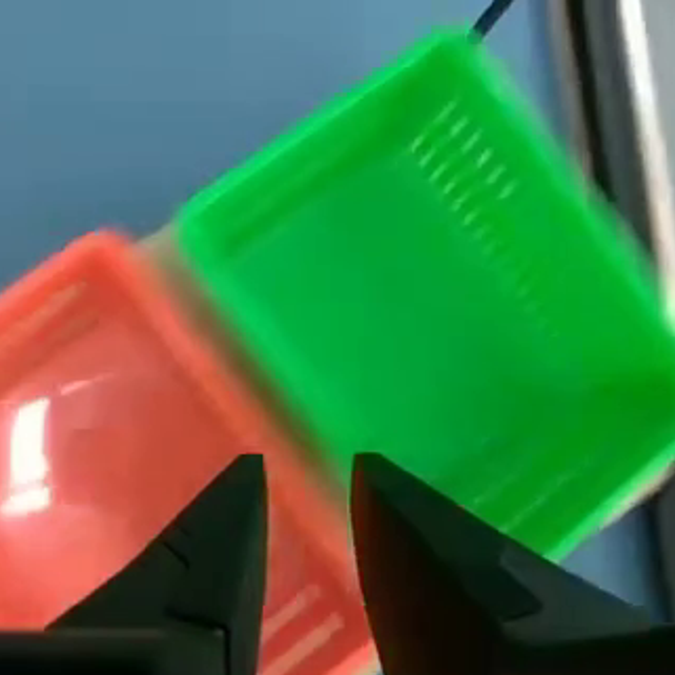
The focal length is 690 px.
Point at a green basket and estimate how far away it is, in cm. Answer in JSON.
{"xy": [415, 263], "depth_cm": 29.1}
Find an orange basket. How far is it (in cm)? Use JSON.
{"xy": [13, 461], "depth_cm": 25.9}
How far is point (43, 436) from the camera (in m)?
0.262
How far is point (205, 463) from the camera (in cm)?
26.7
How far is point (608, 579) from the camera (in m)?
0.322
